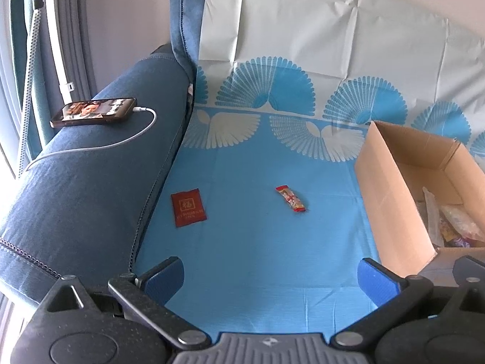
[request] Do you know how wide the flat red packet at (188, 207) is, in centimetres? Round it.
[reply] approximately 6 centimetres
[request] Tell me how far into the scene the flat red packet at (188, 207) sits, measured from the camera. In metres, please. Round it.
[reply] approximately 0.49 metres
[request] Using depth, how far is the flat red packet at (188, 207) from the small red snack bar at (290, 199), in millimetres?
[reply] approximately 201 millimetres
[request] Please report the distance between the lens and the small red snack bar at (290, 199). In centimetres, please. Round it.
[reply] approximately 53 centimetres
